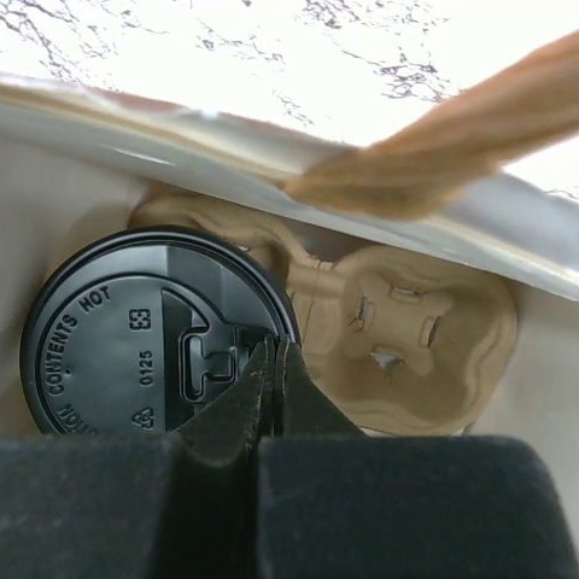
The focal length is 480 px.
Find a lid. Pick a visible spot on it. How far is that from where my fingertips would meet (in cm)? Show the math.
Where the fingertips would meet: pixel (279, 354), depth ≈ 14.9 cm
Lid: pixel (146, 325), depth ≈ 14.7 cm
Ahead = object depth - fingertip depth = 14.7 - 14.9 = -0.2 cm
Right of the fingertips ≈ -4.1 cm
Down from the fingertips ≈ -0.9 cm
Straight-line distance = √(ahead² + right² + down²) = √((-0.2)² + (-4.1)² + (-0.9)²) = 4.2 cm
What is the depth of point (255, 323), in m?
0.145
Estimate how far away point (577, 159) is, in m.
0.304
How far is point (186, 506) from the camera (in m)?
0.043
